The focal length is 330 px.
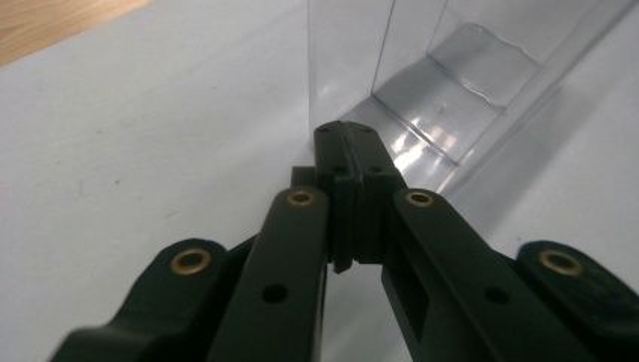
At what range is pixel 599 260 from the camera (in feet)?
0.41

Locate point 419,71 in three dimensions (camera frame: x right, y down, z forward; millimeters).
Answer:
(51, -56, 168)

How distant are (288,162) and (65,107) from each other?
0.361 feet

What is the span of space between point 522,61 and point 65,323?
0.765ft

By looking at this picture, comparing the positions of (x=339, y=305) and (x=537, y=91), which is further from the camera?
(x=537, y=91)

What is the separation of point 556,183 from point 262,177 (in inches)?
4.97

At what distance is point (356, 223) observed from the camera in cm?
8.9

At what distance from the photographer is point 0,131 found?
14.6 cm

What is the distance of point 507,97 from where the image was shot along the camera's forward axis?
0.16 meters

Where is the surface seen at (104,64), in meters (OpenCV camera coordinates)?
(-0.110, -0.060, 0.166)

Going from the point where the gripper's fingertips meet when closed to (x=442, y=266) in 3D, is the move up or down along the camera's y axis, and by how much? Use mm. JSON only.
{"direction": "down", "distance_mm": 20}

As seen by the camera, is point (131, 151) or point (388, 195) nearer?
point (388, 195)

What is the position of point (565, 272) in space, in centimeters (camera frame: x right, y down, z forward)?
(4.6, 1.7, 6.0)

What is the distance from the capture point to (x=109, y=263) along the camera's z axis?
12.1 centimetres

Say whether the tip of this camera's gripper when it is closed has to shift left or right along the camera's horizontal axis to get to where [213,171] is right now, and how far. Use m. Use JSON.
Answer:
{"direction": "left", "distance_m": 0.050}

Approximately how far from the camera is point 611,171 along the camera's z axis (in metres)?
0.14

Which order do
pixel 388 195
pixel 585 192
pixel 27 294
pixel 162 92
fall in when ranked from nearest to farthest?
pixel 388 195
pixel 27 294
pixel 585 192
pixel 162 92

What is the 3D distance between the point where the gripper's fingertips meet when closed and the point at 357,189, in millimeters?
22

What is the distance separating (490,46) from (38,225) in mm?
229

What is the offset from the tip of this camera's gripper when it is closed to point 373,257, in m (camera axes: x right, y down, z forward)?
(0.010, 0.025, -0.018)

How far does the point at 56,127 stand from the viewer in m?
0.15

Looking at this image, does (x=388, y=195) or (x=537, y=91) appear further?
(x=537, y=91)

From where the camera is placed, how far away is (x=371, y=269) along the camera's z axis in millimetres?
123

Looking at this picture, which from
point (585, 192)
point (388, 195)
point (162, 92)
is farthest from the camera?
point (162, 92)

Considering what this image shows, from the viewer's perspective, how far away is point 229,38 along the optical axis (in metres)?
0.18

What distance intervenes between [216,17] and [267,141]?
0.09 metres

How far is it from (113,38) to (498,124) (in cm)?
20.1
